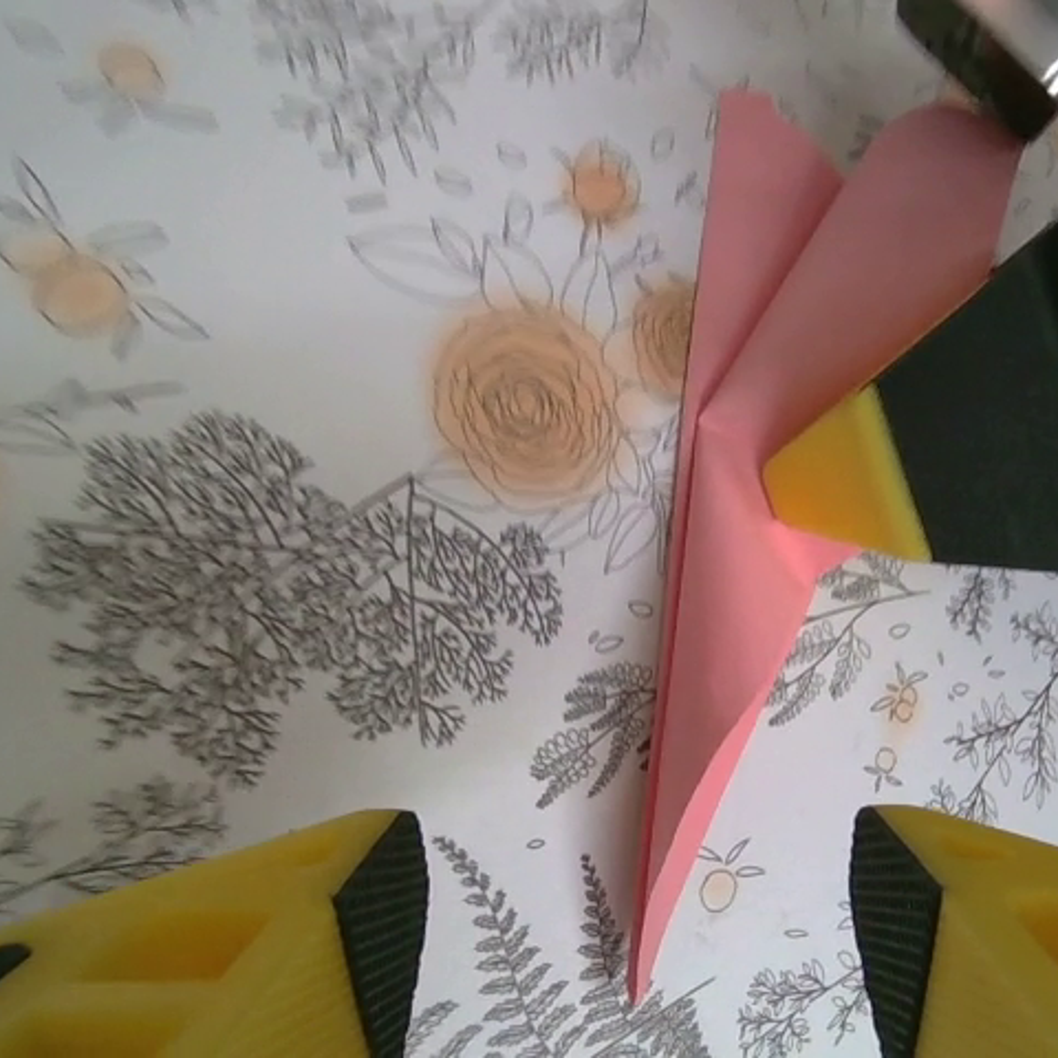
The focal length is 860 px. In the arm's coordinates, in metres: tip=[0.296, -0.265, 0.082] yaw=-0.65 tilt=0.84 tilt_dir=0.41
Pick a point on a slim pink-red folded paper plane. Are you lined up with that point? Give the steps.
Slim pink-red folded paper plane: at (737, 552)
Going straight down, the gripper lands at: (459, 811)
Error right in the image: about 0.055 m
Error up in the image: about 0.050 m
Image right, in the arm's axes = (cos(yaw), sin(yaw)) = (cos(-0.65), sin(-0.65)) = (0.796, -0.605)
Image up, in the arm's axes = (-sin(yaw), cos(yaw)) = (0.605, 0.796)
Move = error right * image right + error up * image up = 0.055 * (0.796, -0.605) + 0.050 * (0.605, 0.796) = (0.074, 0.007) m
New position = tip + move = (0.296, -0.265) + (0.074, 0.007) = (0.370, -0.258) m
Length of the move = sqrt(0.074^2 + 0.007^2) = 0.074 m
Lined up (within 0.02 m)? 0.074 >= 0.02, so no
